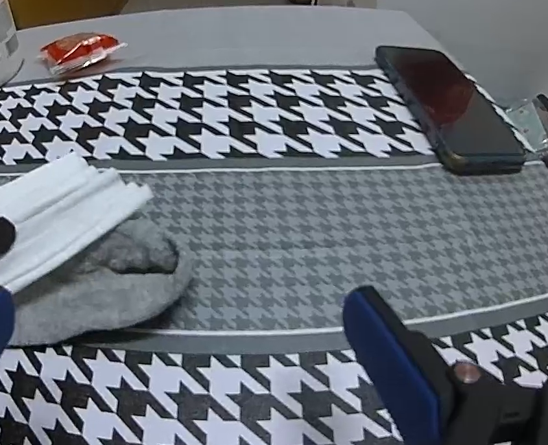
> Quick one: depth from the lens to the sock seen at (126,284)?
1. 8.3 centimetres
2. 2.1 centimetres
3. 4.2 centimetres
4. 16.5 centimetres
4. 16.5 centimetres
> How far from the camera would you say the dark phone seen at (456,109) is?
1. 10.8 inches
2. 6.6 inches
1. 10.8 inches
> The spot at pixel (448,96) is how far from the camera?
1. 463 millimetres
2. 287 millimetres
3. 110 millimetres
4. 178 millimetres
2. 287 millimetres
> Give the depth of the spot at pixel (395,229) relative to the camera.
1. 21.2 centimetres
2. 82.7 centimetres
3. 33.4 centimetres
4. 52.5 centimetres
1. 21.2 centimetres
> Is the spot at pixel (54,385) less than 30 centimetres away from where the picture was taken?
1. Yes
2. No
1. Yes
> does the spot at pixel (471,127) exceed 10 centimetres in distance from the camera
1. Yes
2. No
1. Yes
